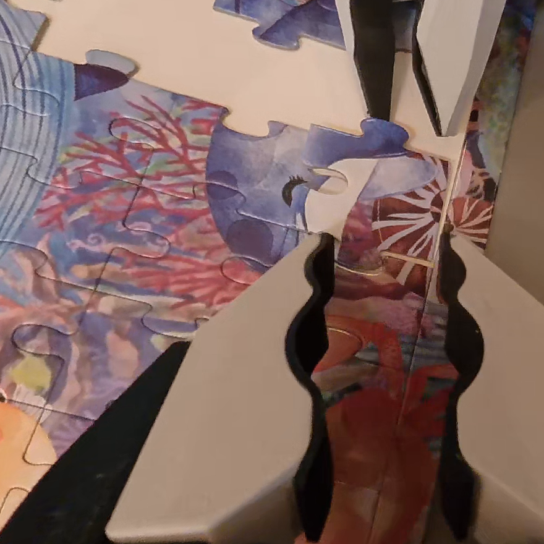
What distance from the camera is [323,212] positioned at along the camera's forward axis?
15.9cm

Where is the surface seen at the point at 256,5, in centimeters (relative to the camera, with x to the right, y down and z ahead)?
(-0.2, -9.2, 18.4)

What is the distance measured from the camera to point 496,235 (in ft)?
0.496

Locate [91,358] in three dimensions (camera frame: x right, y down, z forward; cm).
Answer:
(-4.7, 2.5, 15.5)

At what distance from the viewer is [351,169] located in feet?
0.534

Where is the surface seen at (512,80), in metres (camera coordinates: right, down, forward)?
(0.087, -0.069, 0.166)

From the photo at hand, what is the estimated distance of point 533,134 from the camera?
6.28 inches

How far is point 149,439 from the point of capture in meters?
0.081

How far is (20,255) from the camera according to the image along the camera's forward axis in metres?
0.166

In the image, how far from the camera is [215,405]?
0.085 meters

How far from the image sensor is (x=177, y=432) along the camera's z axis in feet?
0.268

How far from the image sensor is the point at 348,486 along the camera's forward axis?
13.5cm
